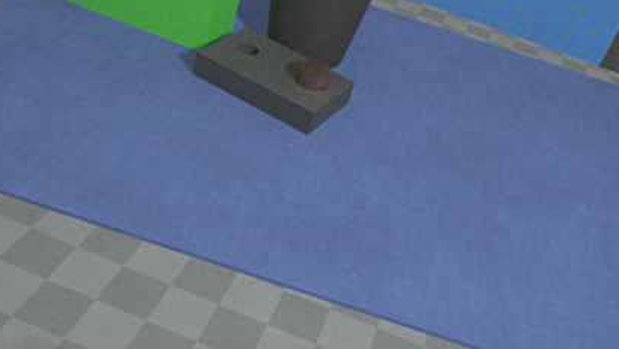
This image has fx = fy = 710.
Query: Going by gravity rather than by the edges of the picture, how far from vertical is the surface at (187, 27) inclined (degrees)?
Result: ~0 degrees
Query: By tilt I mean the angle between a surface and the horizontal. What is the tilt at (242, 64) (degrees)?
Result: ~1 degree
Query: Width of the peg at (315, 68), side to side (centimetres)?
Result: ~2.2 cm
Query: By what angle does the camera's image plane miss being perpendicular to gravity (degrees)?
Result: ~55 degrees
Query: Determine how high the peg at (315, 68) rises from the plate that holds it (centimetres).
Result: ~0.9 cm
